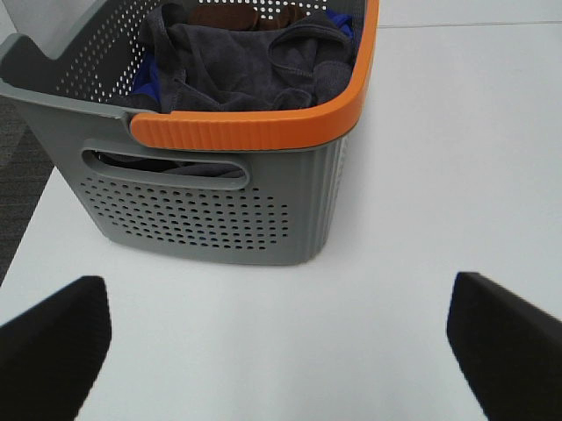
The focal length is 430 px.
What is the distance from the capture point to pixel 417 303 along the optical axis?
38.3cm

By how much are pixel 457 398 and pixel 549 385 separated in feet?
0.95

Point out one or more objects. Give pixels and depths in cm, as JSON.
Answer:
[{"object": "perforated basket", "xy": [219, 219], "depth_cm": 34.9}, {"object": "towel", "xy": [237, 70], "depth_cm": 51.8}]

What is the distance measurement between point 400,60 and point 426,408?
0.47 metres

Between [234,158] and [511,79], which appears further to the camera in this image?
[511,79]

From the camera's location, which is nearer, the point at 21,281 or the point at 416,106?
the point at 21,281

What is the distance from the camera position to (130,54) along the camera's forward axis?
1.613ft

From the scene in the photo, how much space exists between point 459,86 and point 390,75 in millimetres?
92

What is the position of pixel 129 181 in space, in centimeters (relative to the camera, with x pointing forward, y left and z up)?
(31.8, 11.0, 0.8)

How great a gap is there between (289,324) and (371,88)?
0.36 meters

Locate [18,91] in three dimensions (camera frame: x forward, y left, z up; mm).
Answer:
(279, 166, 64)

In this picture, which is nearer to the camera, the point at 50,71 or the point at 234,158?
the point at 234,158

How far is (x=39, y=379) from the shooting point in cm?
8.8

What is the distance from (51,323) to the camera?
0.09 m

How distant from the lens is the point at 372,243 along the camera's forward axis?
0.43 meters

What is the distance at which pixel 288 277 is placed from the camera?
1.323ft

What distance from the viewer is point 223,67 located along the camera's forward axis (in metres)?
0.51

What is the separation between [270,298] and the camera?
1.279 ft
